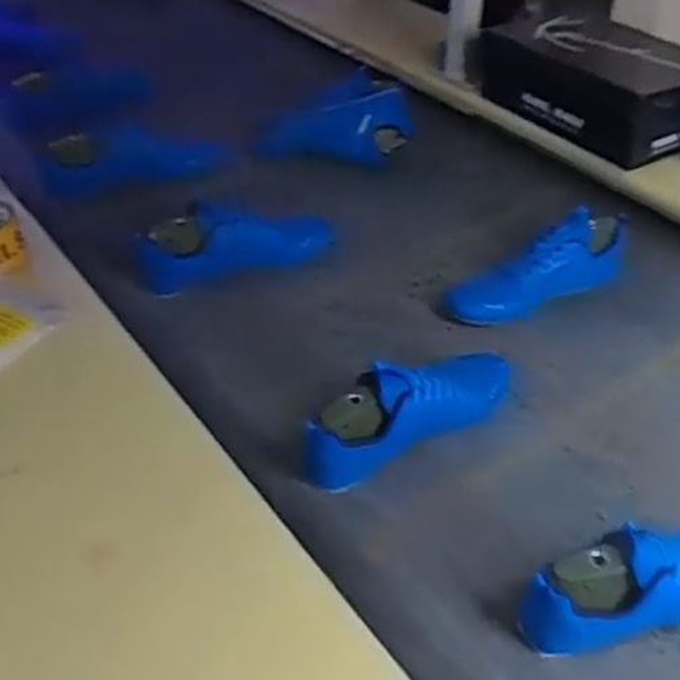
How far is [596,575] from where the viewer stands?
0.641 meters

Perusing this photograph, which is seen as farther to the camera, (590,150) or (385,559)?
(590,150)

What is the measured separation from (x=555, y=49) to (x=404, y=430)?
2.671ft

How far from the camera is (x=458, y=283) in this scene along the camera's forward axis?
3.481 ft

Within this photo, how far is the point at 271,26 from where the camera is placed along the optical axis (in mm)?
1904

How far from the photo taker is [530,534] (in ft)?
2.504

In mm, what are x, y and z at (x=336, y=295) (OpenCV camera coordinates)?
(-4, -60, 1108)

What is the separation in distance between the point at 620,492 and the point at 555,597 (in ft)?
0.720

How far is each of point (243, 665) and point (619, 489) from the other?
41.4cm

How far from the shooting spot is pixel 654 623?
676mm

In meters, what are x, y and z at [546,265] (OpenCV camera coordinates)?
(0.263, -0.095, 1.024)

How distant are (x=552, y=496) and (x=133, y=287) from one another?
2.015ft

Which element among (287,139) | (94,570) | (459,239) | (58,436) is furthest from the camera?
(287,139)

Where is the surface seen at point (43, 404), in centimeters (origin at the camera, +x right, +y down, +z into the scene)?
(-29.6, 6.5, 81.8)

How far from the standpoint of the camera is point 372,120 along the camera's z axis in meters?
1.308

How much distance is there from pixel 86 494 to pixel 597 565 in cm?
45.2

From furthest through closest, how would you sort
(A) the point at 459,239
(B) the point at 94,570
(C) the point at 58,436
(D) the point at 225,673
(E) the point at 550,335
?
1. (A) the point at 459,239
2. (E) the point at 550,335
3. (C) the point at 58,436
4. (B) the point at 94,570
5. (D) the point at 225,673

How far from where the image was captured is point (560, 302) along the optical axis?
1047mm

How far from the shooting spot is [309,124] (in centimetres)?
136.0

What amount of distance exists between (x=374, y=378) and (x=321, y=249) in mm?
400

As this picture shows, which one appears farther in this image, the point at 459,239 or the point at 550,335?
the point at 459,239

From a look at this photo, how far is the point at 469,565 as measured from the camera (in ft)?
2.420

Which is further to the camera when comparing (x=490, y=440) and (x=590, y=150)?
(x=590, y=150)
